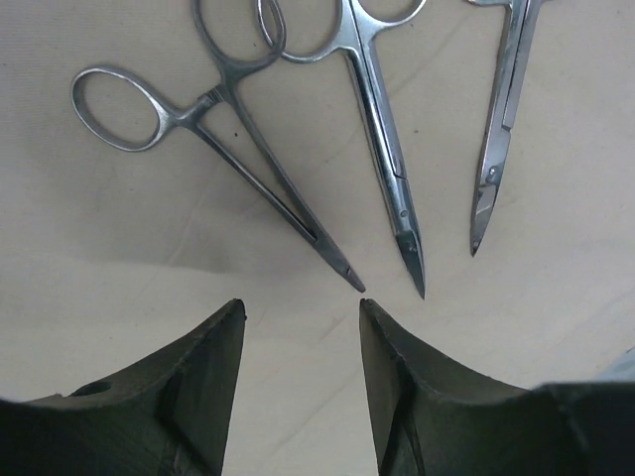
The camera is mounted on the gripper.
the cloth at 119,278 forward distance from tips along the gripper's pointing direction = 14 millimeters
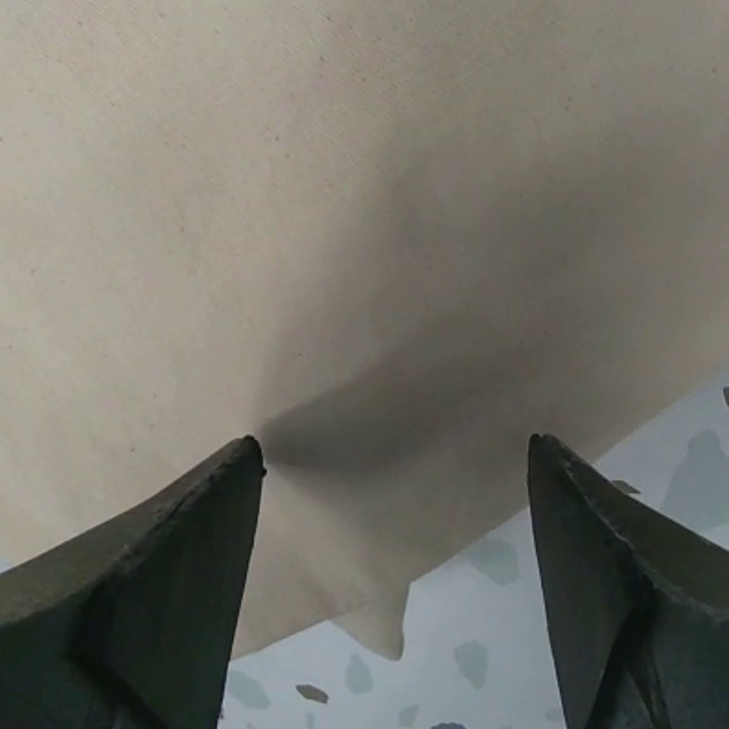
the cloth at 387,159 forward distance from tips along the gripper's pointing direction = 31 millimeters
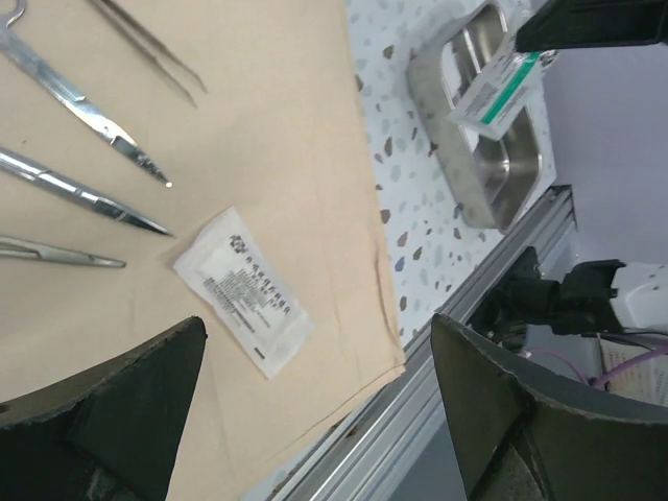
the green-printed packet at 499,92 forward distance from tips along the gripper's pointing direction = 210 millimeters
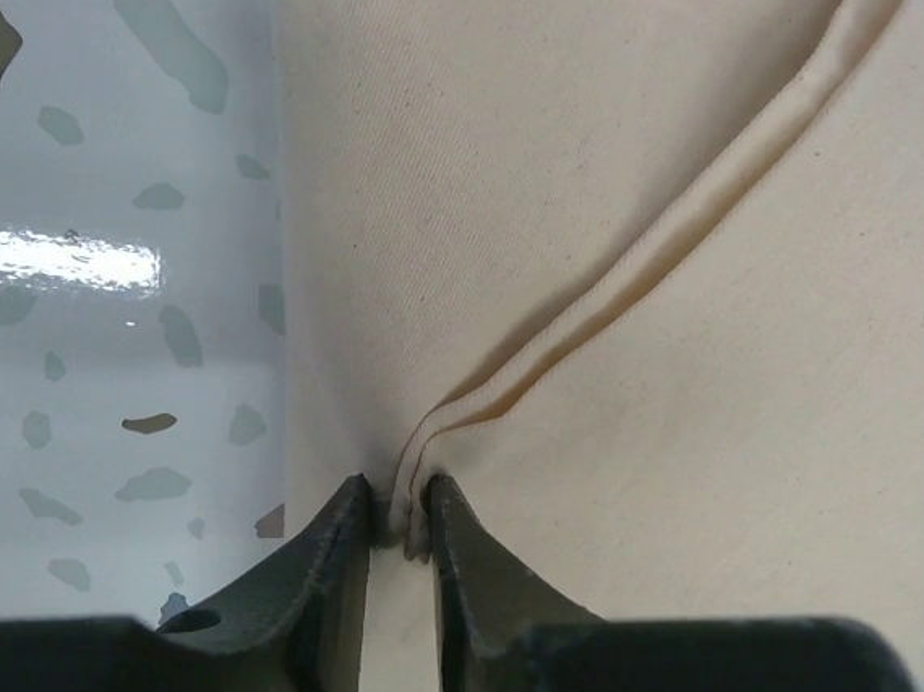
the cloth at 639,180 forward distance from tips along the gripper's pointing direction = 68 millimeters
